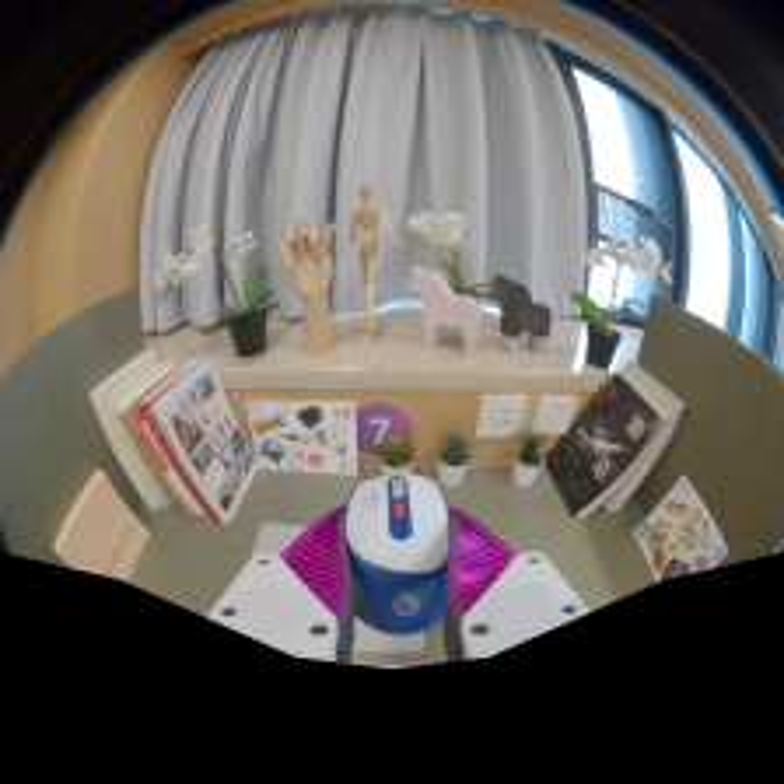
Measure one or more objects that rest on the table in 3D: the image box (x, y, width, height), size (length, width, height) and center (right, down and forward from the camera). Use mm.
- small potted succulent: [378, 434, 38, 42], [61, 44, 93], [10, 132, 537] mm
- small potted succulent: [438, 434, 31, 52], [54, 31, 94], [110, 131, 540] mm

